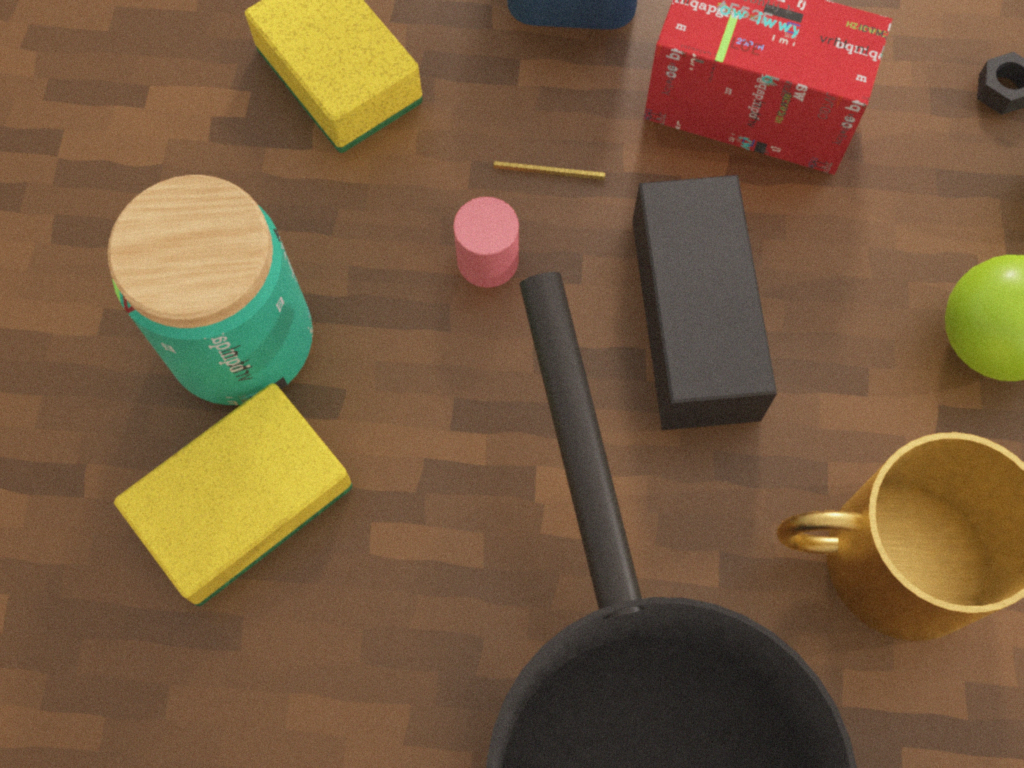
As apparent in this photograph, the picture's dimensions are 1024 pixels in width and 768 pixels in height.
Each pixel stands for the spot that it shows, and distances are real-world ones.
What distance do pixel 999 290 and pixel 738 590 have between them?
21.9 cm

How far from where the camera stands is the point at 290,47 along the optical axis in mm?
763

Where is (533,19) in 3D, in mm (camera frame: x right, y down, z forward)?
(14, -240, 809)

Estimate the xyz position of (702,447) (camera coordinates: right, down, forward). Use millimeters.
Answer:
(111, 37, 714)

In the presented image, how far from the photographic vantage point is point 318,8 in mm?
772

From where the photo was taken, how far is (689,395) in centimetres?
67.1

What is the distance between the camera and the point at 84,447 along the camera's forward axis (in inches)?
28.20

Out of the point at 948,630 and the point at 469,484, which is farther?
the point at 469,484

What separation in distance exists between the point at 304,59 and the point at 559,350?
28.2cm

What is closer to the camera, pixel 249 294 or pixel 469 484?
pixel 249 294

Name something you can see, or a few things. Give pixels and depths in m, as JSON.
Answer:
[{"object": "jar", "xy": [210, 287], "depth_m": 0.612}, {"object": "block", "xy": [702, 303], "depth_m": 0.690}]

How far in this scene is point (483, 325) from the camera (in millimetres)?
741

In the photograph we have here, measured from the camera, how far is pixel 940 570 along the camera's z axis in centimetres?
68.4

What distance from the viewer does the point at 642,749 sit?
0.652 metres

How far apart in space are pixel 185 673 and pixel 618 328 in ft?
1.037

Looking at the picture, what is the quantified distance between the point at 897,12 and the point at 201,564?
567 millimetres

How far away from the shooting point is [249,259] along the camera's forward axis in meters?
0.617

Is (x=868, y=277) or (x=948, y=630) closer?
(x=948, y=630)
